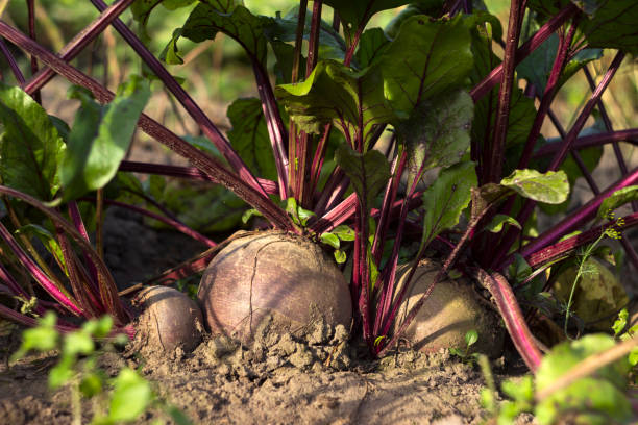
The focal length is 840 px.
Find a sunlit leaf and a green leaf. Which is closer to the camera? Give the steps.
Sunlit leaf: at (447, 199), depth ≈ 53.0 cm
Green leaf: at (101, 138), depth ≈ 42.8 cm
Compare the depths: 42.8 < 53.0
Answer: green leaf
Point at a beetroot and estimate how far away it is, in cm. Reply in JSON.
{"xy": [272, 286], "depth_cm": 53.8}
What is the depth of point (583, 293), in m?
0.67
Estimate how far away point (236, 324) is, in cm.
53.5
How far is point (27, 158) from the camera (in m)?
0.52
